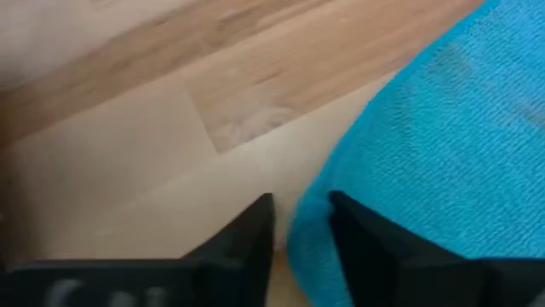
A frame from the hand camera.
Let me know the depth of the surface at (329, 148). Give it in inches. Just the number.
4.4
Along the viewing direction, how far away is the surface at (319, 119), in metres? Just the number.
0.113
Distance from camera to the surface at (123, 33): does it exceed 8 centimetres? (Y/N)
Y.
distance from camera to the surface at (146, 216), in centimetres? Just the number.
10.4
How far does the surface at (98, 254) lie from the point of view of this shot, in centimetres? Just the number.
10.0
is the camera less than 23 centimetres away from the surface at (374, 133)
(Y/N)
Y.
